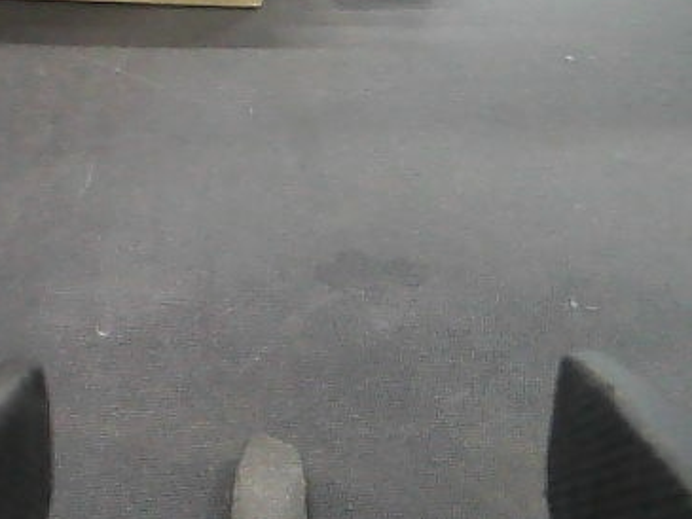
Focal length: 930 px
Please tell me whether the point at (258, 338) or the point at (163, 36) is farther from the camera. Use a full sentence.

Between the point at (258, 338) and the point at (163, 36), the object deeper in the scene is the point at (163, 36).

Judging from the image, how far is the point at (249, 50) from the point at (361, 447)? Use a full sentence.

Measured in 3D, the distance from the point at (249, 50) to the point at (361, 447) is 20.5 in.

The point at (361, 447) vs the point at (480, 23): is the first one farther from the camera? True or false?

False

How do the point at (418, 226) and the point at (272, 36) compare, which is closer to the camera? Use a full sentence.

In the depth comparison of the point at (418, 226) and the point at (272, 36), the closer one is the point at (418, 226).

What's the distance to the point at (249, 50) from the camera position? Use a full sentence.

The point at (249, 50) appears at a camera distance of 34.7 in.

Can you measure the point at (258, 338) to the point at (480, 23)? Use a full sentence.

The point at (480, 23) lies at a distance from the point at (258, 338) of about 22.8 in.

